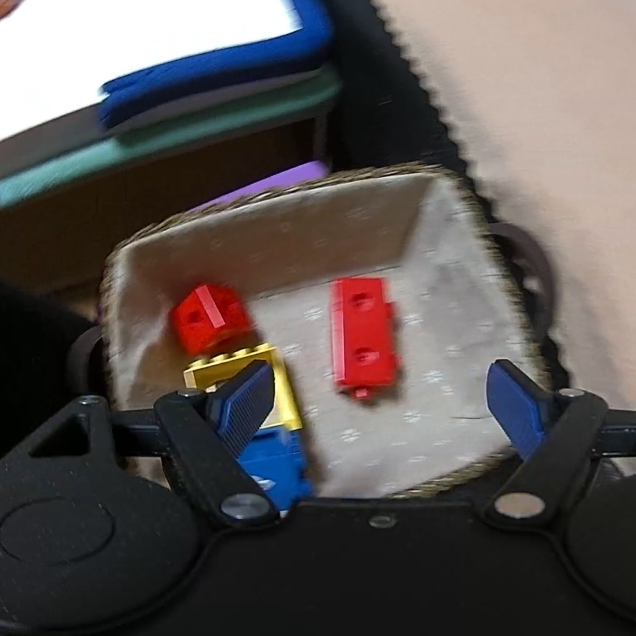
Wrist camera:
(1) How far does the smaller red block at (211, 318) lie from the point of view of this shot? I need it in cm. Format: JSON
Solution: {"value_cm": 28.3}
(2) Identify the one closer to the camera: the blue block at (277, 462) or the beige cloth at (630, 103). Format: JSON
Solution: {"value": "blue block"}
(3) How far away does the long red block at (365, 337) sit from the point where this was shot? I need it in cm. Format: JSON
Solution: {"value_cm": 29.9}
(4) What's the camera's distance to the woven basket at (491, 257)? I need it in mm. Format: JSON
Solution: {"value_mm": 278}
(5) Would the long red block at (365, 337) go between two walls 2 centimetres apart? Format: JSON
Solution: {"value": false}
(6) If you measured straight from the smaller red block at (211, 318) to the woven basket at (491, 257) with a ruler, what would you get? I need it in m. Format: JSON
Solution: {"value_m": 0.180}
